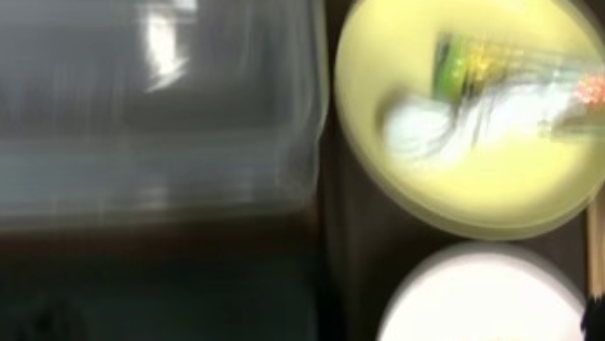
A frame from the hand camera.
The camera sees the spot at pixel (x=386, y=60) at a depth of 35.2 centimetres.
Seen from the camera, the spot at pixel (x=280, y=23) lies at a depth of 35.5 centimetres.
The depth of the spot at pixel (x=296, y=199) is 32.5 centimetres.
